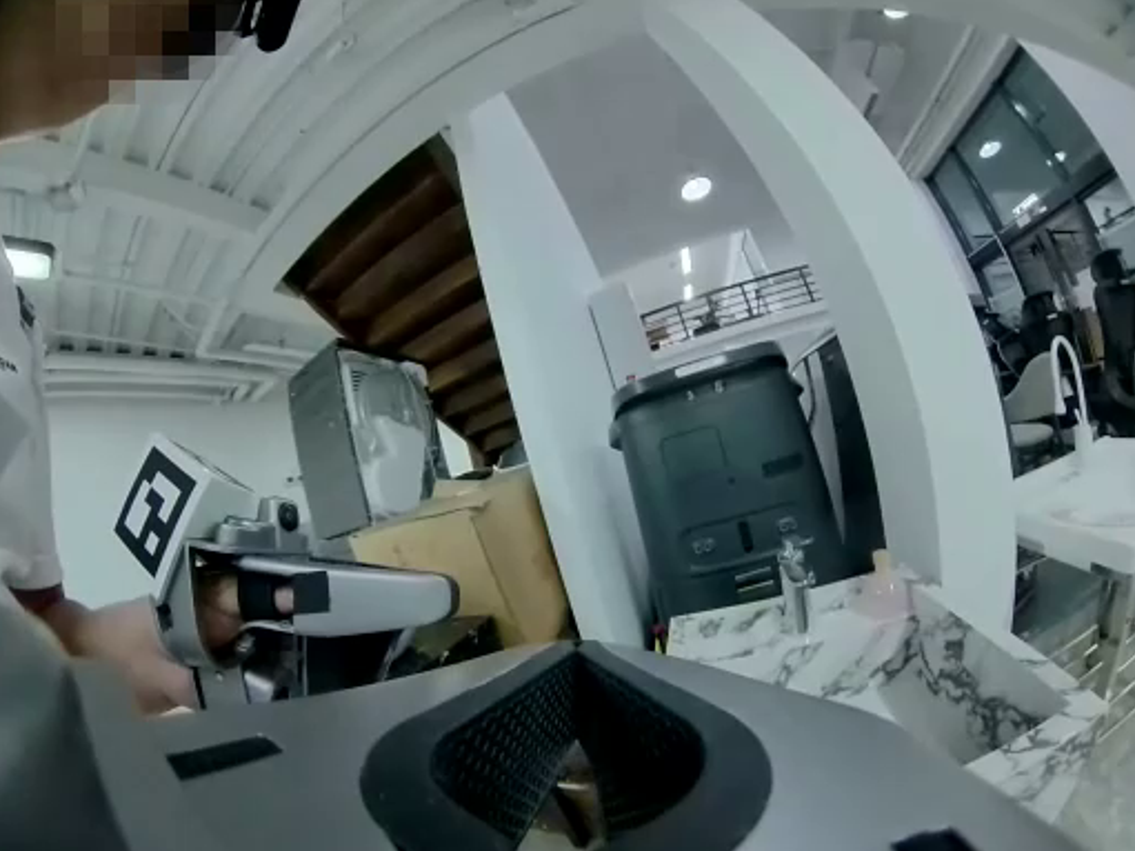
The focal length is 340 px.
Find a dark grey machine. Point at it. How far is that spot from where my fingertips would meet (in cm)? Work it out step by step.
Where the fingertips would meet: at (567, 634), depth ≈ 10.7 cm
Dark grey machine: at (714, 436), depth ≈ 86.3 cm
Forward = object depth - fingertip depth = 86.3 - 10.7 = 75.6 cm
Right of the fingertips ≈ 34.3 cm
Down from the fingertips ≈ -15.9 cm
Distance = √(forward² + right² + down²) = √(75.6² + 34.3² + (-15.9)²) = 84.5 cm
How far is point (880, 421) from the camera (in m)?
0.60
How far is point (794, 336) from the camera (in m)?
4.44
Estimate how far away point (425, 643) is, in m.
0.66
